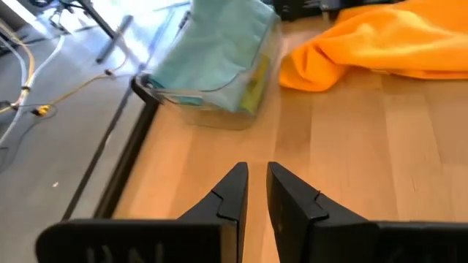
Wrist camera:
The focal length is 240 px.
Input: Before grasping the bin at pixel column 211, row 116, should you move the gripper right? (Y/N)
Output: N
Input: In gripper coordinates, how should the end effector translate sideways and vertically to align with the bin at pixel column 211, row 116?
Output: left 2.0 inches, down 2.1 inches
